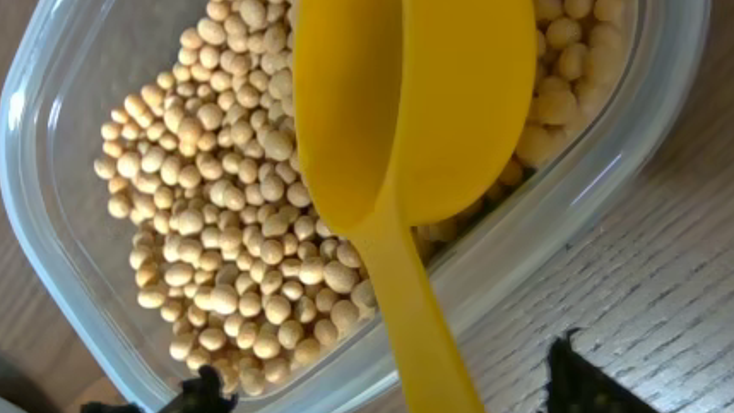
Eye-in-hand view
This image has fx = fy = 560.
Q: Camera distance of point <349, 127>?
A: Approximately 12.0 cm
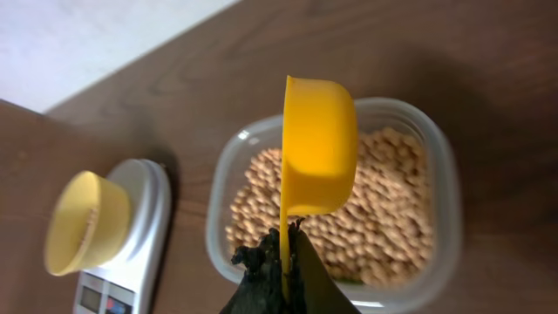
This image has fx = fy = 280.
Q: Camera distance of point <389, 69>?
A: Approximately 25.4 cm
